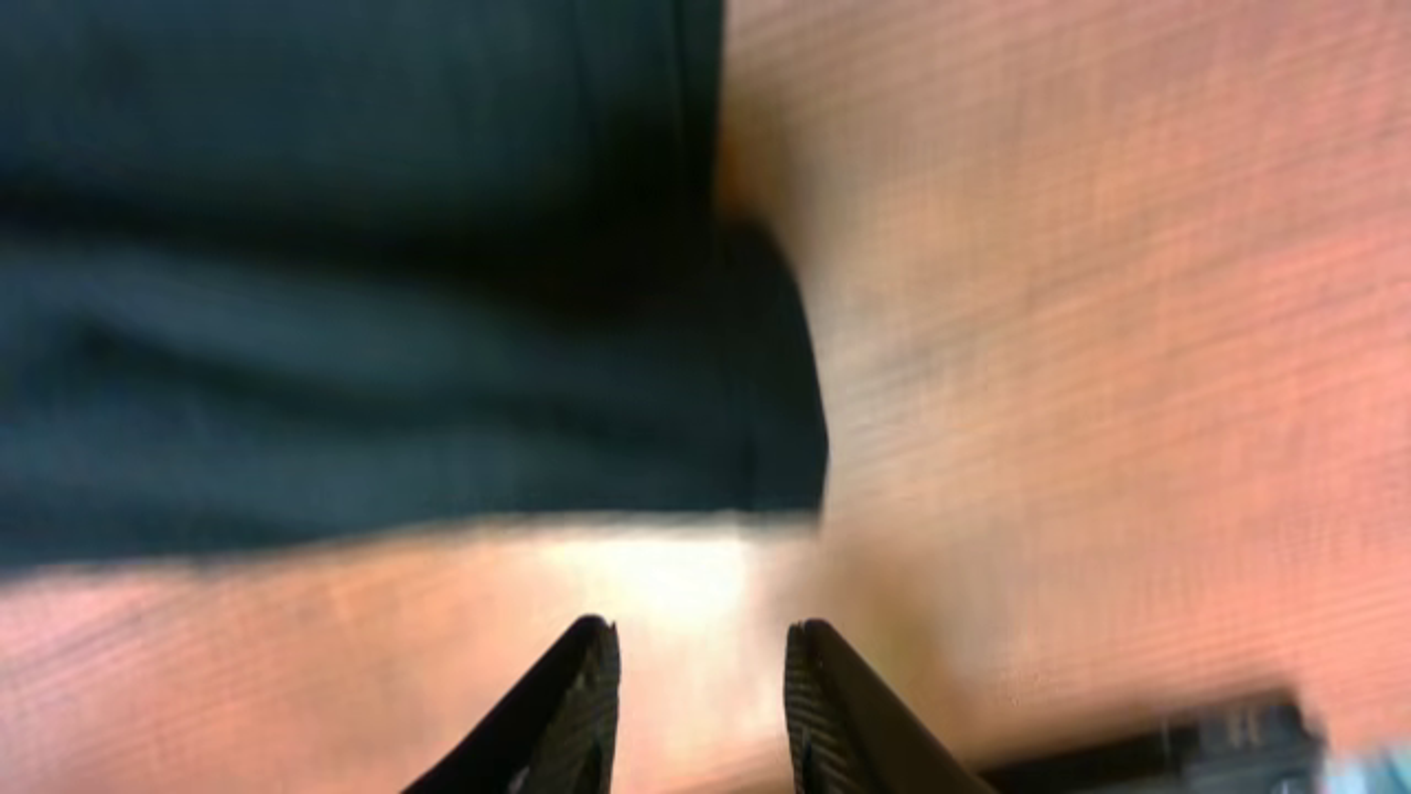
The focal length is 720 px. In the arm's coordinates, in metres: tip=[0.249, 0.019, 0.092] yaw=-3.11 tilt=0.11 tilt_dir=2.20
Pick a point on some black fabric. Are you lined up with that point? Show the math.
Black fabric: at (389, 307)
Spot straight below the gripper: (678, 348)
Gap right in the picture ≈ -0.069 m
Gap up in the picture ≈ 0.011 m
Picture right, in the arm's axes = (cos(yaw), sin(yaw)) = (cos(-3.11), sin(-3.11)) = (-1.000, -0.032)
Picture up, in the arm's axes = (-sin(yaw), cos(yaw)) = (0.032, -1.000)
Move = gap right · picture right + gap up · picture up = -0.069 · (-1.000, -0.032) + 0.011 · (0.032, -1.000) = (0.069, -0.009) m
Goal = tip + move = (0.249, 0.019) + (0.069, -0.009) = (0.318, 0.010) m
Distance to move = √(0.069² + (-0.009)²) = 0.070 m
Lined up (within 0.02 m)? 0.070 ≥ 0.02, so no
